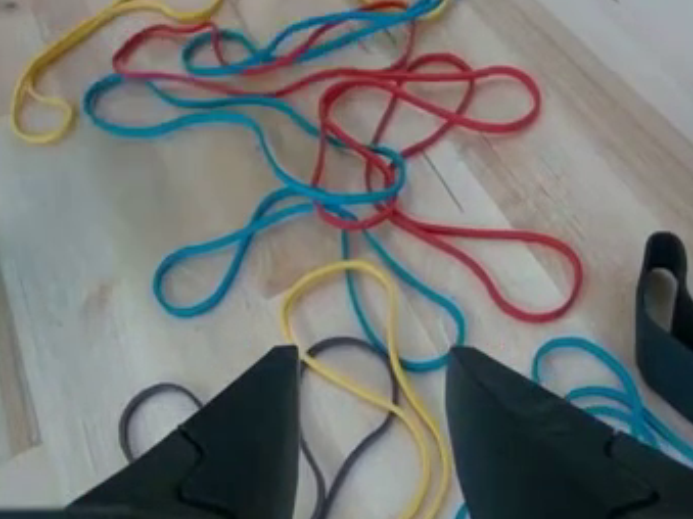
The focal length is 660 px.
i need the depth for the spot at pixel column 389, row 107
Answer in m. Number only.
0.267
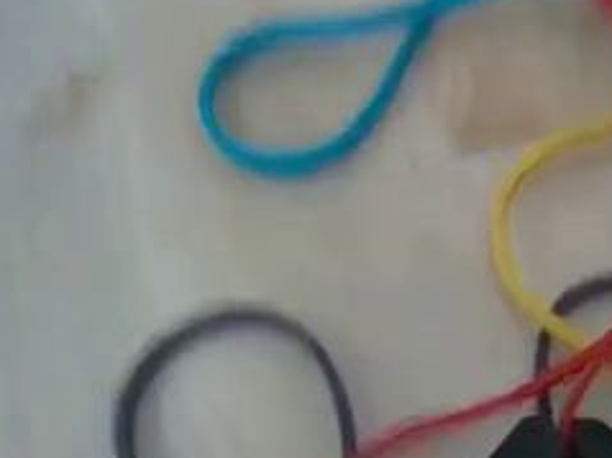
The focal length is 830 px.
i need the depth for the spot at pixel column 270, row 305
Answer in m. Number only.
0.123
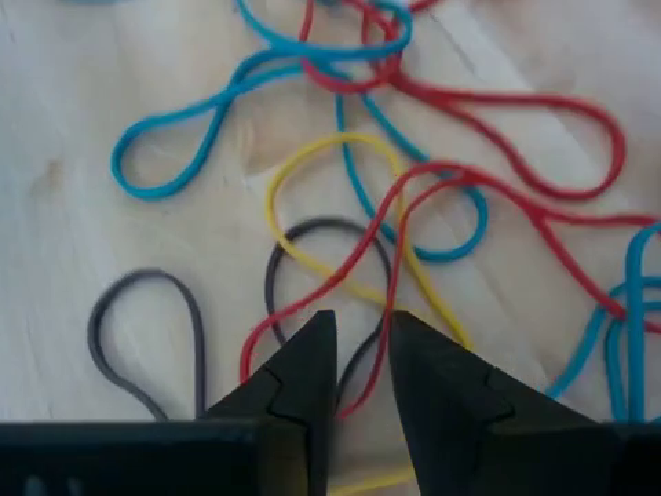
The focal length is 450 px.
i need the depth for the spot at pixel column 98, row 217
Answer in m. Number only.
0.130
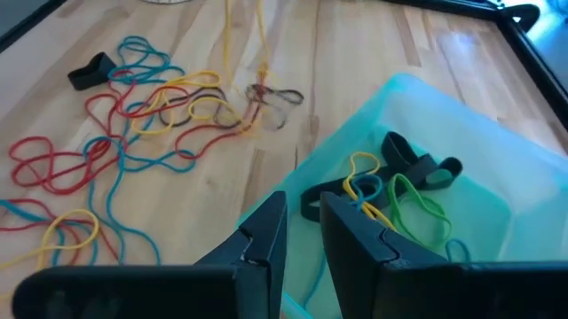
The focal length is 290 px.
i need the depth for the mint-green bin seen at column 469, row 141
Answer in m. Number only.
0.321
